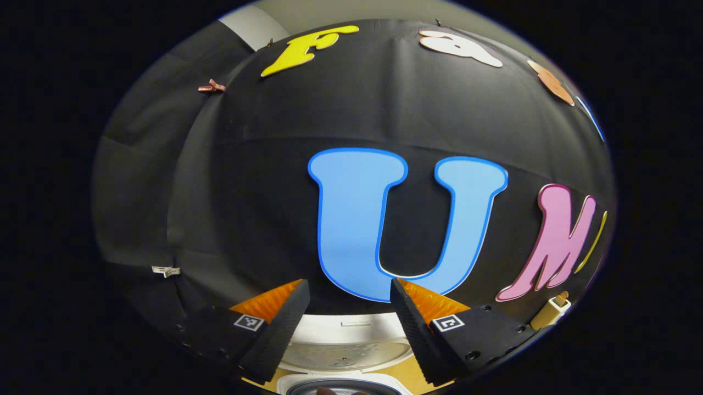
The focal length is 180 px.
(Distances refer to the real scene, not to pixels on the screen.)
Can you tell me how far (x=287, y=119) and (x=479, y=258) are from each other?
1.493 ft

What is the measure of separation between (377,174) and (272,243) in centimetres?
26.4

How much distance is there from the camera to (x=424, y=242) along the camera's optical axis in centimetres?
25.7

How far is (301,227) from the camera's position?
1.015ft

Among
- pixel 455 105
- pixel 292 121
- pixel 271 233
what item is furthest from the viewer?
pixel 271 233

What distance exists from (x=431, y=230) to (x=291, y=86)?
0.420m

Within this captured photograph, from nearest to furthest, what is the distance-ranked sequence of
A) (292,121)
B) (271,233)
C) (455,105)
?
(455,105) < (292,121) < (271,233)

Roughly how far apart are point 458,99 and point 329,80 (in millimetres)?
242

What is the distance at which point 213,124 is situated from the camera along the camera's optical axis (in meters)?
0.359

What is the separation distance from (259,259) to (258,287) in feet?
0.383

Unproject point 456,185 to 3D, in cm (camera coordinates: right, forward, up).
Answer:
(16.0, 23.2, 3.3)

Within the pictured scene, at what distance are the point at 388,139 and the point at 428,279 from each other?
0.272 m

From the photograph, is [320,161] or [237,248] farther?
[237,248]

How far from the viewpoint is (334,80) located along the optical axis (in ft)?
0.848

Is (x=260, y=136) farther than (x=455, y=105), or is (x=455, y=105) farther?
(x=260, y=136)

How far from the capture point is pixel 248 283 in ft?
1.297

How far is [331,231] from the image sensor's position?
0.291 metres

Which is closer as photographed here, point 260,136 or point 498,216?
point 498,216

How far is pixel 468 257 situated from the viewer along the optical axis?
0.781ft

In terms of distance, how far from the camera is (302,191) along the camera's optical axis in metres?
0.298

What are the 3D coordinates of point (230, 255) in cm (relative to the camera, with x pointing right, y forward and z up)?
(-33.9, 39.3, -16.4)

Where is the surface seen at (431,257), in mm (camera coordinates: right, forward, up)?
(133, 256, -99)

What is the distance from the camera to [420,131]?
23.6cm
